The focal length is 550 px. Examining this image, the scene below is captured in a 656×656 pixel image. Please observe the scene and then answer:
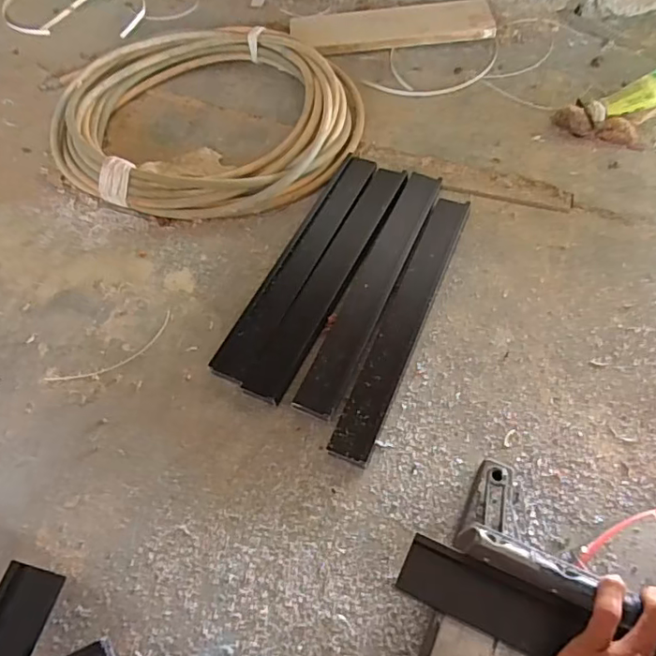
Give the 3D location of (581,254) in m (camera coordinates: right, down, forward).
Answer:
(0.321, -0.093, 0.701)

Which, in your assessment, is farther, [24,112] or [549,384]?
[24,112]

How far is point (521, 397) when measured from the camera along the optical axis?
23.79 inches

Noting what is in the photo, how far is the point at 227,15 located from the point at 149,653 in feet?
3.440

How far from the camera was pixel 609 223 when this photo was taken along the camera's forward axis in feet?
2.384

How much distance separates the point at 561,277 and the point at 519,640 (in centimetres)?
42.6

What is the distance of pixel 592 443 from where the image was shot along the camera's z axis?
1.878 ft

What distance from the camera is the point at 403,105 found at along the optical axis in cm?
86.5

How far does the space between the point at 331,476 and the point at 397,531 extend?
8.5 centimetres

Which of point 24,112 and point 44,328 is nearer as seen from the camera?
point 44,328

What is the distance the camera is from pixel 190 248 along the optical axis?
74.8 cm

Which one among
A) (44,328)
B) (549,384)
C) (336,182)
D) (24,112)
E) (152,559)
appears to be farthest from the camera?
(24,112)

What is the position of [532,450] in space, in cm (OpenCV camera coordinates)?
(21.1, 12.6, 57.1)

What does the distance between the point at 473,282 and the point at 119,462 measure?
46.3 cm

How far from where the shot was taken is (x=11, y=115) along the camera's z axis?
0.893 meters

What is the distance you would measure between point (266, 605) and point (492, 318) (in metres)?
0.399

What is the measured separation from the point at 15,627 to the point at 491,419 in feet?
1.565

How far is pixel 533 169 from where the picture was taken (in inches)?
31.05

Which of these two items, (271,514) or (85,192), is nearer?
(271,514)

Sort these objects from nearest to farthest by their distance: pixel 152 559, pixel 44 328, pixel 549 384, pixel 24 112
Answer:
pixel 152 559 → pixel 549 384 → pixel 44 328 → pixel 24 112

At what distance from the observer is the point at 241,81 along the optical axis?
93.1 cm

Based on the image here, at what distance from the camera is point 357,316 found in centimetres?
65.4

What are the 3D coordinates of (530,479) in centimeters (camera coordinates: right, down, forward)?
(20.3, 15.2, 55.5)
